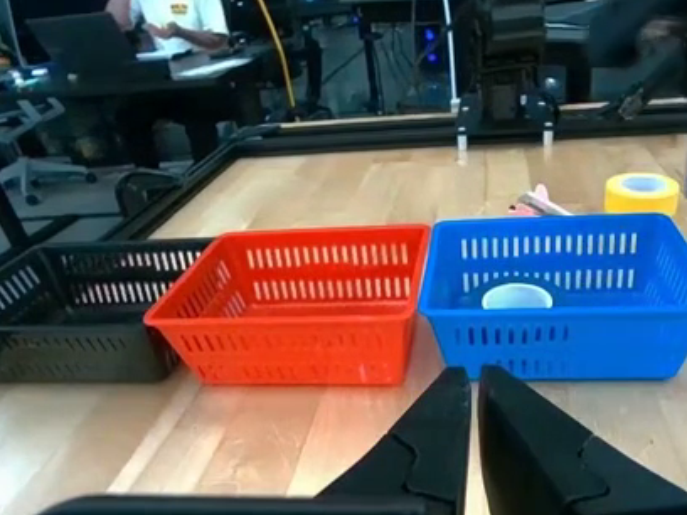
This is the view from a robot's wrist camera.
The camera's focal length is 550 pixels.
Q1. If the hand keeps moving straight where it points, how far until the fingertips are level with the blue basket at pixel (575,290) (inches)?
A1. I'd say 10.5 in.

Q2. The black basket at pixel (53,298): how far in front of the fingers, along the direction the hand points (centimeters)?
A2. Roughly 29.6 cm ahead of the tips.

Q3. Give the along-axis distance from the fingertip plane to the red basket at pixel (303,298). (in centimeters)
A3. Approximately 28.3 cm.

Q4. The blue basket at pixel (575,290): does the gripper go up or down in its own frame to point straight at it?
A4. To aim directly at the blue basket at pixel (575,290), the end effector must shift, in its own frame, down.

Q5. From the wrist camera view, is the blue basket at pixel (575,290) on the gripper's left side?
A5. no

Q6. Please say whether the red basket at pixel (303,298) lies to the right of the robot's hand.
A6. no

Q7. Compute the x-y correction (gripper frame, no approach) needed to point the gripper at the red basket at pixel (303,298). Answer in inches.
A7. The alignment correction needed for the red basket at pixel (303,298) in the end effector's frame is 3.8 in to the left and 3.3 in down.

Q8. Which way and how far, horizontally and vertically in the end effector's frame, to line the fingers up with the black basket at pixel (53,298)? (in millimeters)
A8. Shift 296 mm to the left and 90 mm down.

